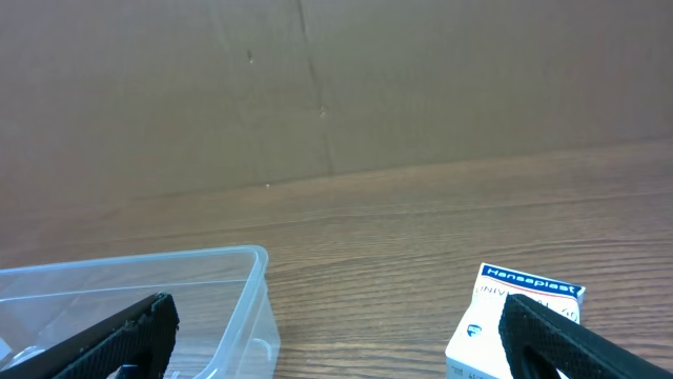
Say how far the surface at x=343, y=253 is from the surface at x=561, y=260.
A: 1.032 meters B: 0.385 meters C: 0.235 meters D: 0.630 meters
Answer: C
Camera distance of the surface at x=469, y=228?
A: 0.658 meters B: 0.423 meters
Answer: B
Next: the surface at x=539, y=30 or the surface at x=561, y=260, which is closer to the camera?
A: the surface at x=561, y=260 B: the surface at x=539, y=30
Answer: A
